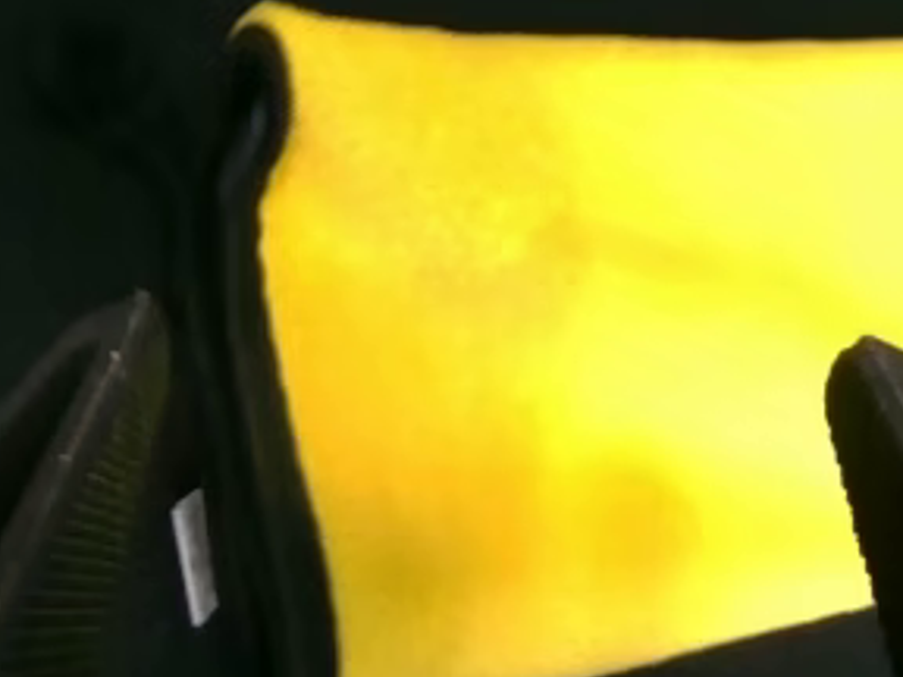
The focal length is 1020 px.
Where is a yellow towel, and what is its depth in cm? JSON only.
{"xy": [747, 355], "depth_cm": 22.9}
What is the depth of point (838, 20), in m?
0.28
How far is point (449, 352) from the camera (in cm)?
20.8
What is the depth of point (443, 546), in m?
0.20
